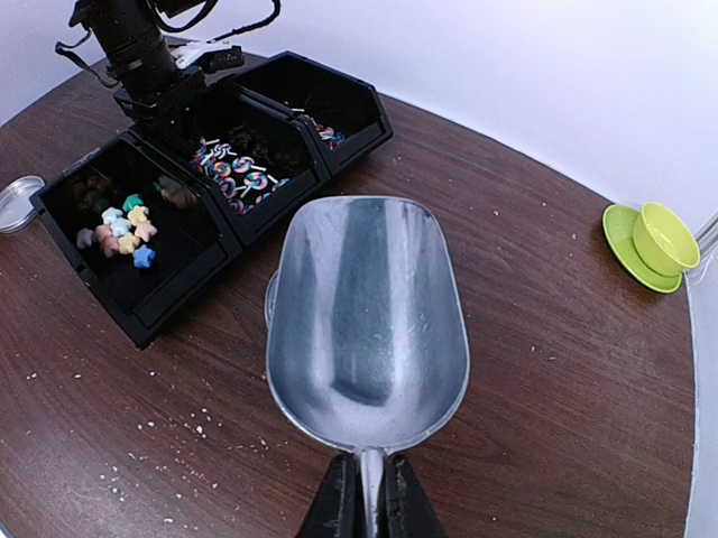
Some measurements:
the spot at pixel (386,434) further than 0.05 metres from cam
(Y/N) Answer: Y
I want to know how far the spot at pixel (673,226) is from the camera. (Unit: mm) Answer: approx. 422 millimetres
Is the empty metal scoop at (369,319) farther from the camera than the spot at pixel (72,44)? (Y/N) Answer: N
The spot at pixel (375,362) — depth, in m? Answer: approx. 0.128 metres
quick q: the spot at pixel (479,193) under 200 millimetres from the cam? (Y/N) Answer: N
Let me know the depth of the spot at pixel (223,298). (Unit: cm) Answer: approx. 31.6 centimetres
